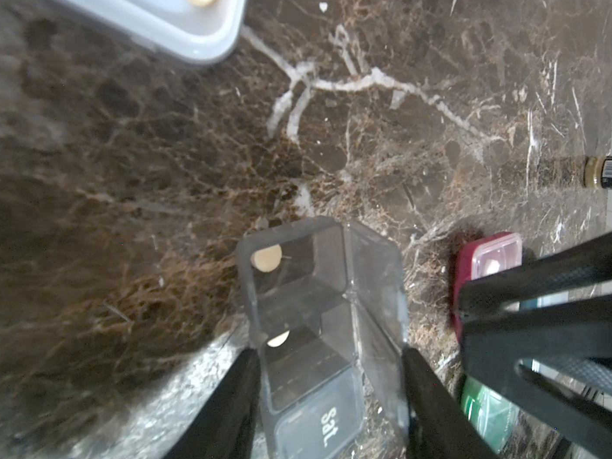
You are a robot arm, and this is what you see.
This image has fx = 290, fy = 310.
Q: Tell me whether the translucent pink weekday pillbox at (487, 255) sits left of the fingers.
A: no
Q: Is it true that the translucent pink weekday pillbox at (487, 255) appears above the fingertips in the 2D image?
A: Yes.
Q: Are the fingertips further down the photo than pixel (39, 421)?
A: No.
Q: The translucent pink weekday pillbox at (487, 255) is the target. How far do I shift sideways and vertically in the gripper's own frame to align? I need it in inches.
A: 4.0in to the right and 1.0in down.
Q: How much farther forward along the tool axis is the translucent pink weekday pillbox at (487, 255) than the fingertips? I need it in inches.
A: Approx. 3.5in.
